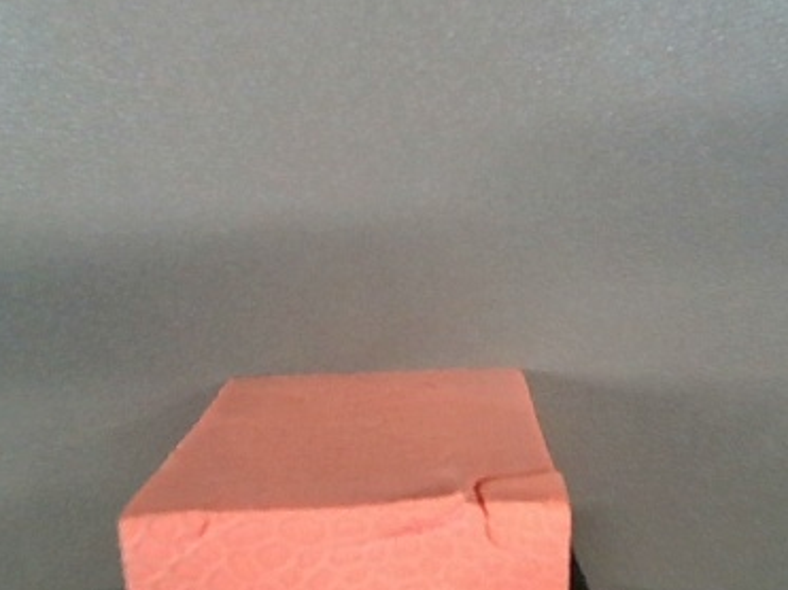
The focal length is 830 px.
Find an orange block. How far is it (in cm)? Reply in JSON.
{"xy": [345, 554], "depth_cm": 10.3}
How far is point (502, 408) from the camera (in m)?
0.139
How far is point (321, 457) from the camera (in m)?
0.120
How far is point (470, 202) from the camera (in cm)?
16.1
